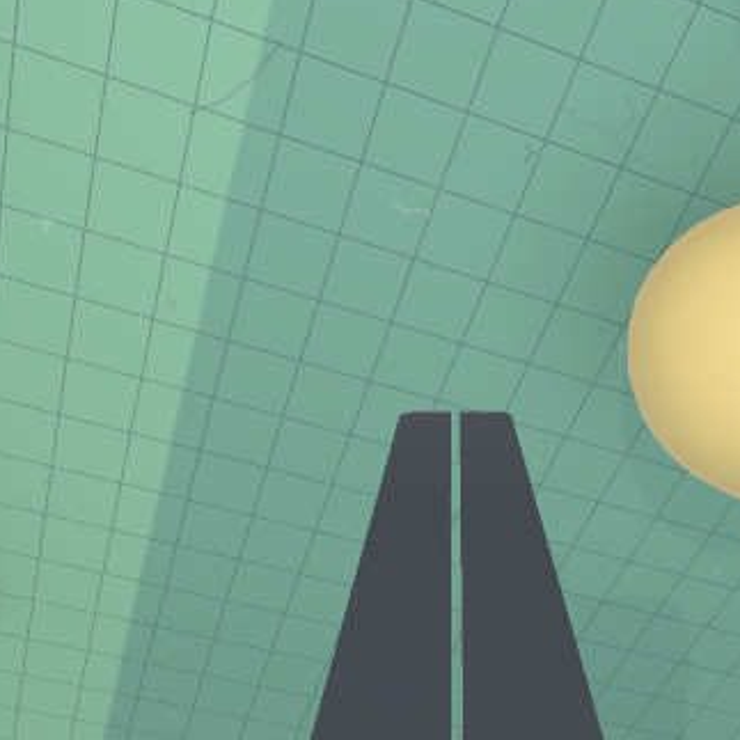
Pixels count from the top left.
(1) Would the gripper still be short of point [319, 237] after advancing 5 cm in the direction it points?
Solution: yes
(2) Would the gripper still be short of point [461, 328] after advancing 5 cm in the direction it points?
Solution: yes
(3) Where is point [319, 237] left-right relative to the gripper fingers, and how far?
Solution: 3.3 cm left
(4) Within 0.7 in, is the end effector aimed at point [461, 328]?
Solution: no
